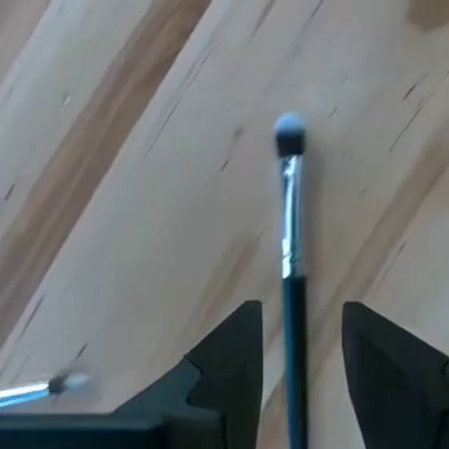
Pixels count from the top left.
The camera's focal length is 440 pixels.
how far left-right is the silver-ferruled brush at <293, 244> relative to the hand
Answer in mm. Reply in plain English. Centering the tool tip on the silver-ferruled brush at <293, 244> calls for a sideways translation of 2 mm to the left.
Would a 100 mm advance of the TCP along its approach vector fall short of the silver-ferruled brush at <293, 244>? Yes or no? no
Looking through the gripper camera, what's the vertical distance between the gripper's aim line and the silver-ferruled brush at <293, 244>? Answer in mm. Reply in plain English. Looking through the wrist camera, the vertical separation between the gripper's forward line and the silver-ferruled brush at <293, 244> is 5 mm up.
